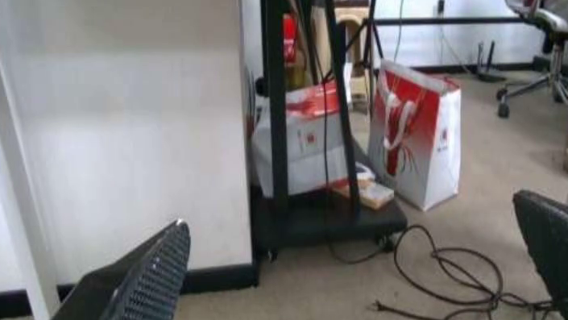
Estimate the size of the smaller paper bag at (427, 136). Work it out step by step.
True span ≈ 31.2 cm
Edges: (368, 132), (460, 139)
Apparent span = √((460 - 368)² + (139 - 132)²) = 92 px
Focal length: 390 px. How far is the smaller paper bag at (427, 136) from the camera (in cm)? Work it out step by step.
Depth = focal length × true span / apparent span = 390 × 31.2 / 92 = 132.3 cm
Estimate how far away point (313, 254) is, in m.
1.06
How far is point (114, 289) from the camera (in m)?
0.09
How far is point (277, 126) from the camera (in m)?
0.97
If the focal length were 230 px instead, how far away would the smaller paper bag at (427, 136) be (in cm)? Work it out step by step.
Depth = focal length × true span / apparent span = 230 × 31.2 / 92 = 78.0 cm
